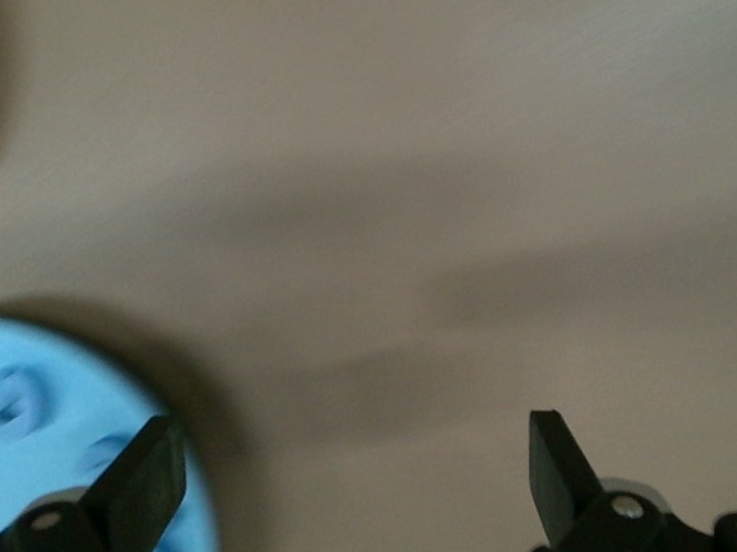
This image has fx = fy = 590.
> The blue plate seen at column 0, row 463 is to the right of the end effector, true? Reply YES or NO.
NO
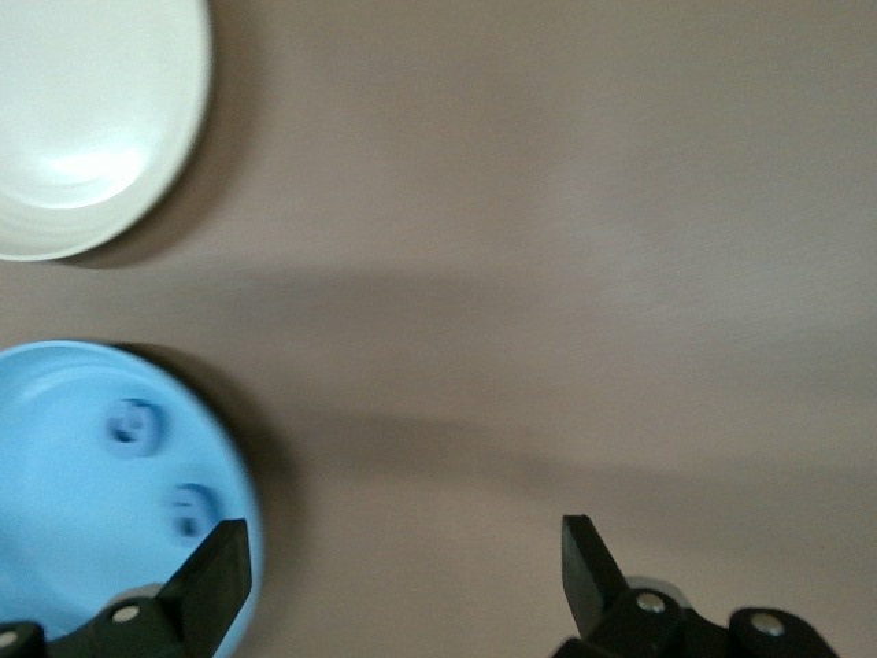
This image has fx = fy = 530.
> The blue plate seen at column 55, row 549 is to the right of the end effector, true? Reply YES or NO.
NO
